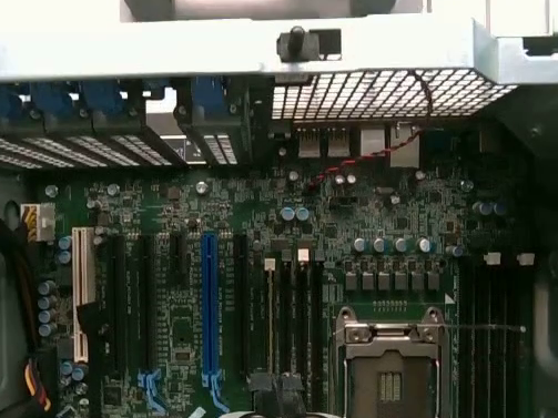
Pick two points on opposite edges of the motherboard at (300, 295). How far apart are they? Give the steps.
Actual size ≈ 30.9 cm
Edge pixels: (39, 293), (518, 298)
Size in pixels = √((518 − 39)² + (298 − 293)²) = 479 px
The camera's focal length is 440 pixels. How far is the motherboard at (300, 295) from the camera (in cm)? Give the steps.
Distance = focal length × actual size / size in pixels = 440 × 30.9 / 479 = 28.4 cm
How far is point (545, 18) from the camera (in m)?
0.293
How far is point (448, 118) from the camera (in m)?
0.245
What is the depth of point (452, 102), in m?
0.218
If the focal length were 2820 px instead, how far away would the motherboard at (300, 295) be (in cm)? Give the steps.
Distance = focal length × actual size / size in pixels = 2820 × 30.9 / 479 = 181.9 cm
